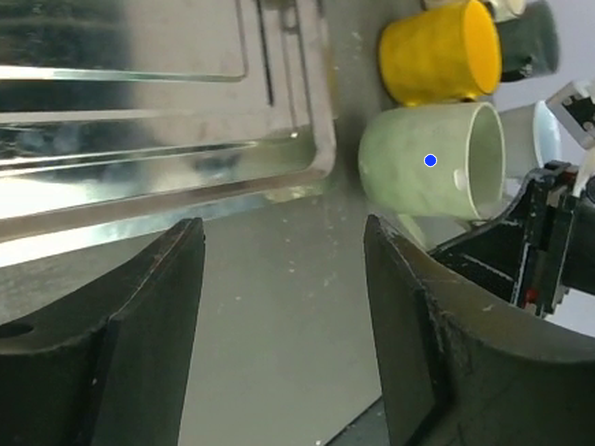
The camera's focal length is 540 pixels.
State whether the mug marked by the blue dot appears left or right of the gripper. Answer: right
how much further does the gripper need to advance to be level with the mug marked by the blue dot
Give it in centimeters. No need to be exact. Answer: 16cm
